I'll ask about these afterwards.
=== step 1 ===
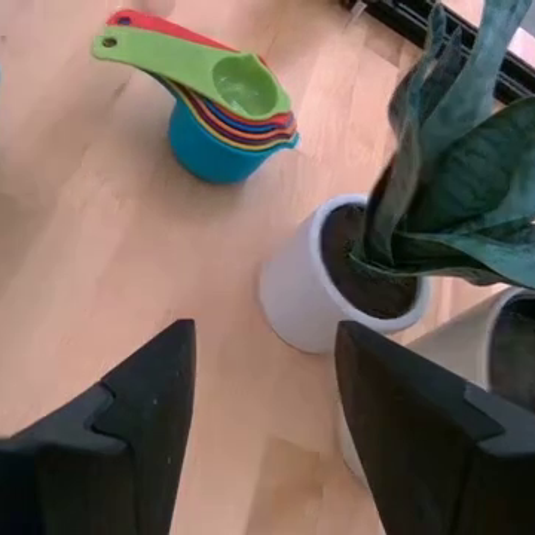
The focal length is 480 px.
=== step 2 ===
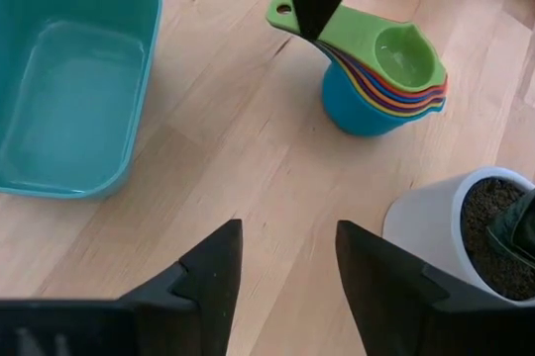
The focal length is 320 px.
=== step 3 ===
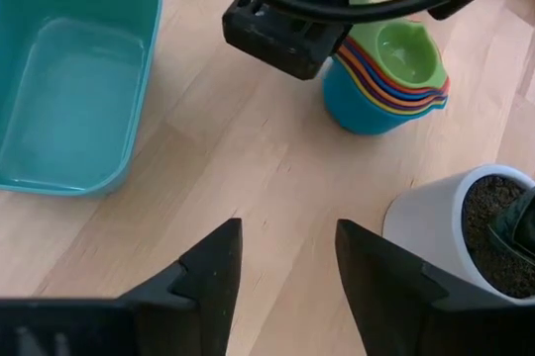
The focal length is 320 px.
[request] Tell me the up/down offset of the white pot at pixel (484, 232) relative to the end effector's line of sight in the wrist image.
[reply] 5.2 centimetres down
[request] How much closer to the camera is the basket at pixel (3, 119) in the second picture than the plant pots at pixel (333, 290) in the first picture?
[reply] 8.3 centimetres
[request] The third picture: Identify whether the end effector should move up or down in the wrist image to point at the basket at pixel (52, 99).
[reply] up
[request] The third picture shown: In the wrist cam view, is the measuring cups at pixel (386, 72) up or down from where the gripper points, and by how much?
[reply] 4.7 centimetres up
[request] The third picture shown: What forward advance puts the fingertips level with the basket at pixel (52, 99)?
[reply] around 13.3 centimetres
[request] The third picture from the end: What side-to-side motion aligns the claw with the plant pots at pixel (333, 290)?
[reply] 5.7 centimetres right
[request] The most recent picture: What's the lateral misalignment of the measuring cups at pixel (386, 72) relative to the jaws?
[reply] 8.0 centimetres right
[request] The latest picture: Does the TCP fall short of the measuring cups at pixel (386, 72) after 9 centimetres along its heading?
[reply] yes
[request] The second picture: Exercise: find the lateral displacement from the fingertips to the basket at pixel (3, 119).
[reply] 17.7 centimetres left
